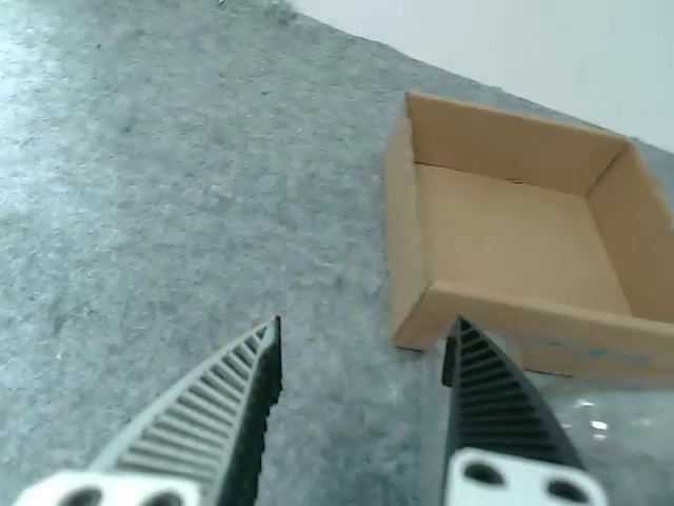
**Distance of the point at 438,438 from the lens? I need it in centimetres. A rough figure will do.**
20 cm or so.

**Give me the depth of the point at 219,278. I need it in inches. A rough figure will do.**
The point at 219,278 sits about 10 in away.

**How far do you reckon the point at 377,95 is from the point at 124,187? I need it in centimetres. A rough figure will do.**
It comes to 21 cm.

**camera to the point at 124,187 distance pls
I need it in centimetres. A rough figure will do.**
Maybe 27 cm.

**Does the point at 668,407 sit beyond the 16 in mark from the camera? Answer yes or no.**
no

